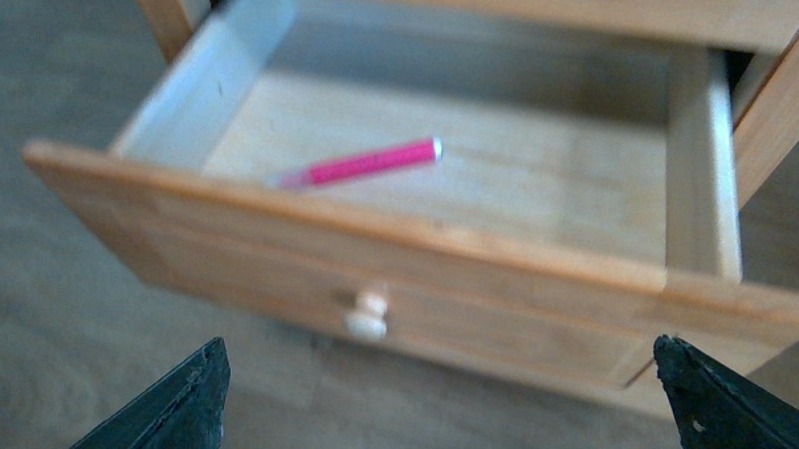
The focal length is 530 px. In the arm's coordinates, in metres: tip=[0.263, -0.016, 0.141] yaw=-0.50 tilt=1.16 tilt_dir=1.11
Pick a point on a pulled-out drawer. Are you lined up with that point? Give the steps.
Pulled-out drawer: pixel (365, 241)
Where the gripper would land if lowered vertically: below the image
Offset right in the image ~ -0.028 m
Offset up in the image ~ 0.097 m
Image right, in the arm's axes = (cos(yaw), sin(yaw)) = (cos(-0.50), sin(-0.50)) = (0.878, -0.479)
Image up, in the arm's axes = (-sin(yaw), cos(yaw)) = (0.479, 0.878)
Move = offset right * image right + offset up * image up = -0.028 * (0.878, -0.479) + 0.097 * (0.479, 0.878) = (0.022, 0.099) m
Target = tip + move = (0.263, -0.016) + (0.022, 0.099) = (0.285, 0.083) m
Length of the move = sqrt(0.022**2 + 0.099**2) = 0.101 m
Lined up (within 0.02 m)? 0.101 >= 0.02, so no
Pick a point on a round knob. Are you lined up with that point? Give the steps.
Round knob: pixel (365, 314)
Where the gripper would land if lowered vertically: below the image
Offset right in the image ~ -0.035 m
Offset up in the image ~ 0.093 m
Image right, in the arm's axes = (cos(yaw), sin(yaw)) = (cos(-0.50), sin(-0.50)) = (0.878, -0.479)
Image up, in the arm's axes = (-sin(yaw), cos(yaw)) = (0.479, 0.878)
Move = offset right * image right + offset up * image up = -0.035 * (0.878, -0.479) + 0.093 * (0.479, 0.878) = (0.014, 0.098) m
Target = tip + move = (0.263, -0.016) + (0.014, 0.098) = (0.277, 0.082) m
Length of the move = sqrt(0.014**2 + 0.098**2) = 0.099 m
Lined up (within 0.02 m)? 0.099 >= 0.02, so no
